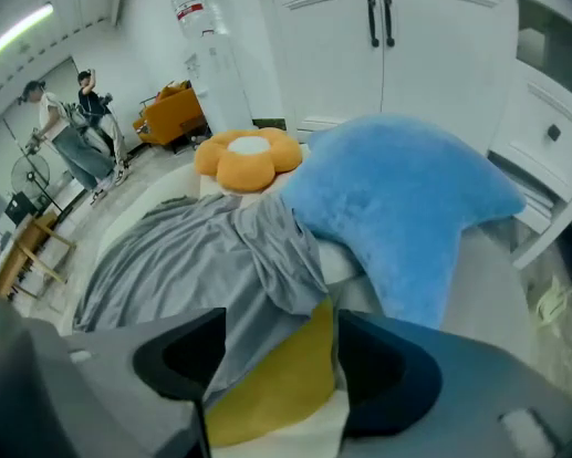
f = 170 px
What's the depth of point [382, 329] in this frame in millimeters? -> 55 millimeters
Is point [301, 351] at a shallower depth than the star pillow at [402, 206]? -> no
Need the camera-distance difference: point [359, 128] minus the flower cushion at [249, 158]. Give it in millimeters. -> -210 millimeters
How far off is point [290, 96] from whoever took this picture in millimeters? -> 481 millimeters
